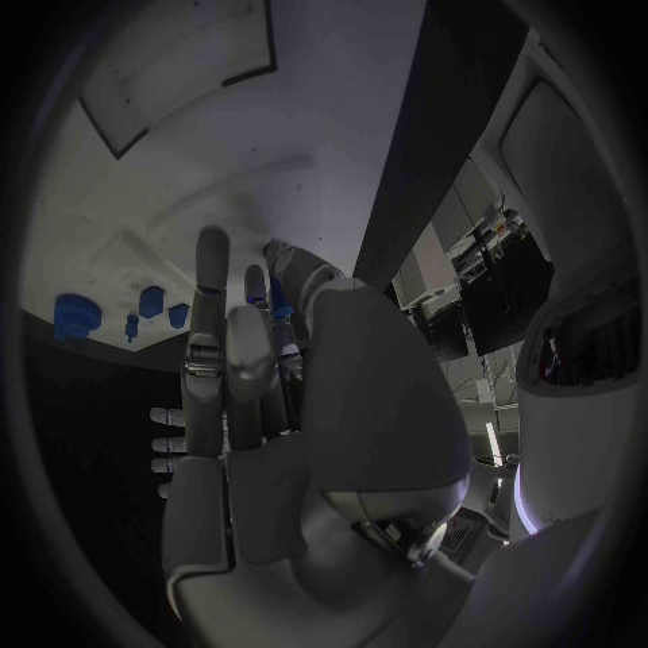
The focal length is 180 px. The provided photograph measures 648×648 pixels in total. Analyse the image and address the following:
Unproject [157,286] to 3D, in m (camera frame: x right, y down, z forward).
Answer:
(-0.141, -0.026, 0.119)

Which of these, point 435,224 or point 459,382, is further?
point 459,382

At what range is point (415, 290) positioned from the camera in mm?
1362

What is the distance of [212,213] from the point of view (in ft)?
0.30

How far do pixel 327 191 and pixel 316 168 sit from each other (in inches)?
0.77

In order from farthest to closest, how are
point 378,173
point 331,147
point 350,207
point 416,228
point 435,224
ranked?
point 435,224, point 416,228, point 350,207, point 378,173, point 331,147

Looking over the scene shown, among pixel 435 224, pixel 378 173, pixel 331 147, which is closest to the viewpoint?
pixel 331 147

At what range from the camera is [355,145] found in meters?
0.08

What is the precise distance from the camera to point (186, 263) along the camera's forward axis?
0.381 feet

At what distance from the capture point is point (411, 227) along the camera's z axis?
0.18 m

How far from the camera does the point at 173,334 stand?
8.61 inches

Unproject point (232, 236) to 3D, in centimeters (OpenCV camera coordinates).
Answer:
(-6.0, -4.8, 11.2)

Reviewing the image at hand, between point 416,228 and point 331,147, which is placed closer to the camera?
point 331,147

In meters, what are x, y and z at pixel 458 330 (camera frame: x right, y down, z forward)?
(1.116, 0.040, 1.214)

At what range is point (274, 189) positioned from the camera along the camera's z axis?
0.302 feet

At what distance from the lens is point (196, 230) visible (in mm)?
95

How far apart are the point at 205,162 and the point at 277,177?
0.04 metres

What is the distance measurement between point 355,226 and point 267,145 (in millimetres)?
98

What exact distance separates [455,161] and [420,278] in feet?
4.52

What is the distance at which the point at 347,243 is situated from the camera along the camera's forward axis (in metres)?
0.17

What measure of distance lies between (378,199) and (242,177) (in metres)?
0.10

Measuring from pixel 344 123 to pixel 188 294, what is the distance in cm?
17.2

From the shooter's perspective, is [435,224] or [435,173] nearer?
[435,173]
